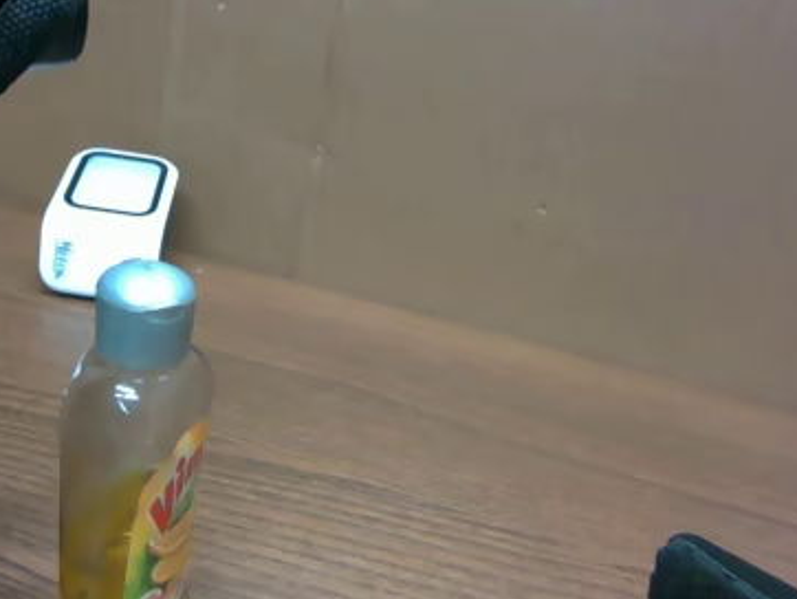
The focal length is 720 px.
Where in the image do you see a yellow bottle, and how far from the camera (in inches)? (137, 496), 9.0 inches
